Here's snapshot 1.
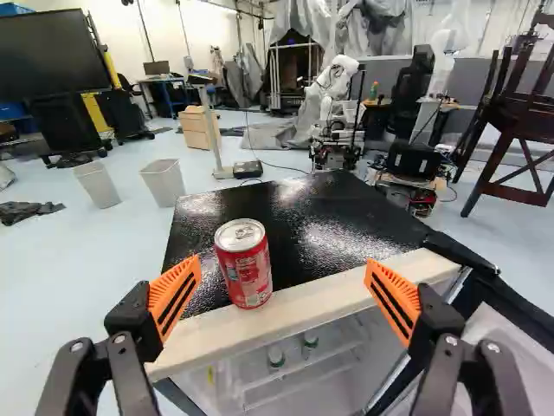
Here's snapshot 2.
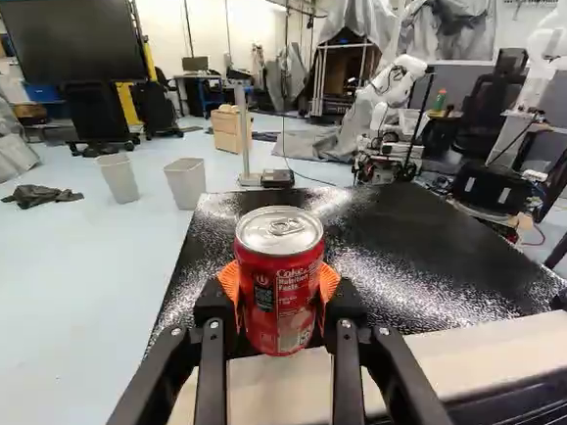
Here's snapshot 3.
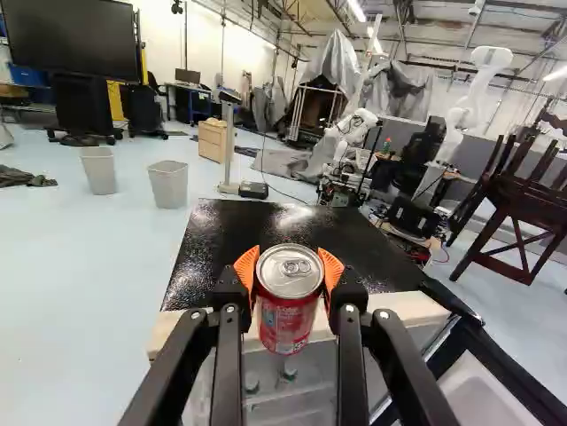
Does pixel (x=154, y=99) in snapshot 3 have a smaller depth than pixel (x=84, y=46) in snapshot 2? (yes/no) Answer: No.
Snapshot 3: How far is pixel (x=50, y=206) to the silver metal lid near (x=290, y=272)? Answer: About 2.47 m.
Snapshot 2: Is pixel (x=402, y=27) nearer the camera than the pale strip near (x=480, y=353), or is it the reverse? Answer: The pale strip near (x=480, y=353).
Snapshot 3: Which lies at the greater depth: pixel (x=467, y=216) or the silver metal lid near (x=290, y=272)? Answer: Pixel (x=467, y=216).
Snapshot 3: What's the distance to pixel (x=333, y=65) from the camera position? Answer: About 4.41 m.
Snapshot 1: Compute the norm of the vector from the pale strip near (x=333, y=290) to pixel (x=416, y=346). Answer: About 0.17 m.
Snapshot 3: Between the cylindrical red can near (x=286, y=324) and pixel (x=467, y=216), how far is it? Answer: About 2.61 m.
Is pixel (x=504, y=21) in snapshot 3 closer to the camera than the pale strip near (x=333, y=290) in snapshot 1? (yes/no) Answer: No.
